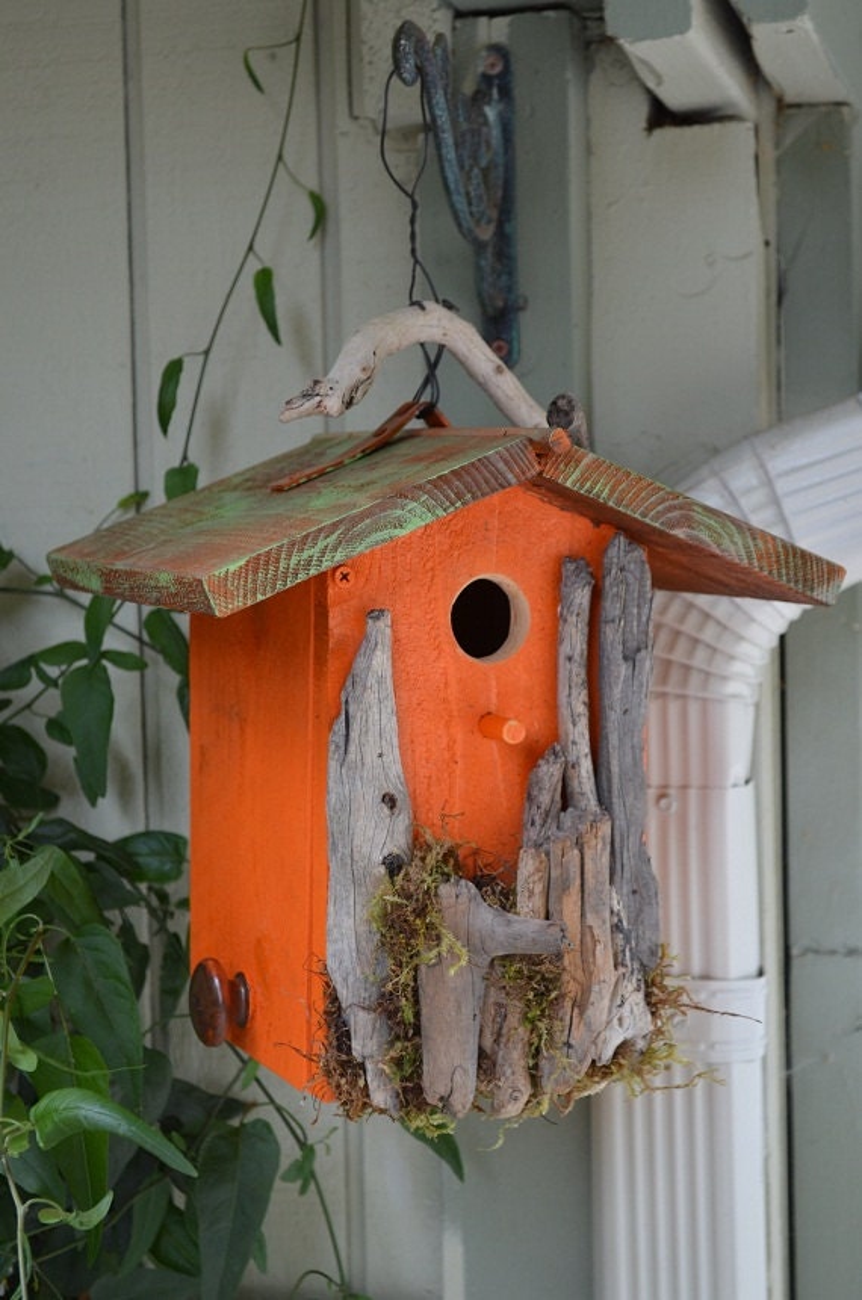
- 65 centimeters wide hole, the birdhouse at (425, 733) pass or not
Answer yes or no.
= Yes
- What's the actual width across the vertical driftwood plank at (363, 845)? I need it in centimeters. Just the number.
= 3.2
- What size is the vertical driftwood plank at (363, 845) along its longest edge? I need it in centimeters. Just the number.
= 20.1
- I'd like the real length of the orange side panel, please. I need it in centimeters. Just the number.
= 20.3
